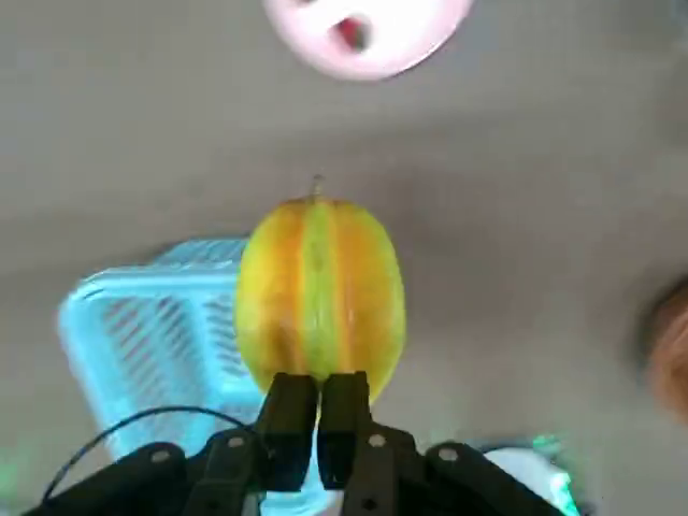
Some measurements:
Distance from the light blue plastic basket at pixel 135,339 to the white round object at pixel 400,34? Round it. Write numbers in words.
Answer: Forty-two centimetres.
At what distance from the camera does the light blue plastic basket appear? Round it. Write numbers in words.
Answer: Forty-five centimetres.
